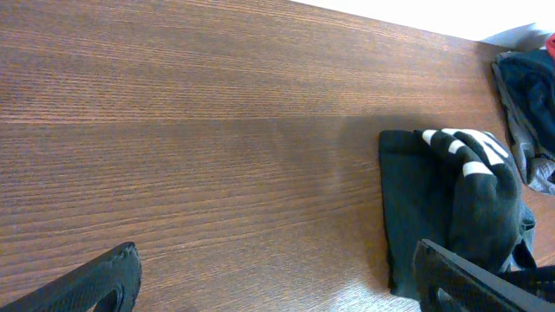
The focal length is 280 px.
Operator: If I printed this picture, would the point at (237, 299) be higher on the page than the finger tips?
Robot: no
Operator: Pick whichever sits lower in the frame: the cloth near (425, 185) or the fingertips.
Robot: the fingertips
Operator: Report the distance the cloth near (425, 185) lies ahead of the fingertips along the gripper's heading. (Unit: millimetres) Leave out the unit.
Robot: 217
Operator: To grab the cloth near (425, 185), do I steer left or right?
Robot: right
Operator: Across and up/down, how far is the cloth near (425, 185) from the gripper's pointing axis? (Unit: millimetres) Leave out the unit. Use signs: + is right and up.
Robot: (177, -108)
